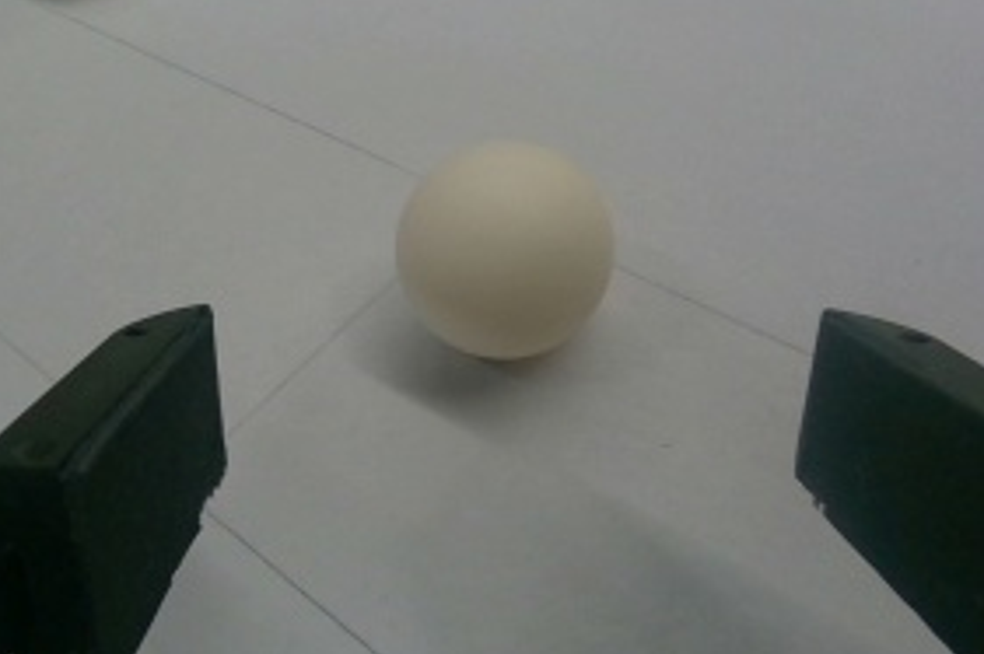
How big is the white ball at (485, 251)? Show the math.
Actual size ≈ 3.7 cm
Opposite edges: (397, 251), (611, 251)
Size in pixels = 611 - 397 = 214 px
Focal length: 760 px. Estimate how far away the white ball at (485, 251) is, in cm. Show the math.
Distance from the camera = focal length * actual size / size in pixels = 760 * 3.7 / 214 = 13.1 cm
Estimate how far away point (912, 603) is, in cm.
8.1
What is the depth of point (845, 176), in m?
0.181
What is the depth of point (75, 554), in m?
0.063
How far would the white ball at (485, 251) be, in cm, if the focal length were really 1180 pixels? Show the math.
Distance from the camera = focal length * actual size / size in pixels = 1180 * 3.7 / 214 = 20.4 cm
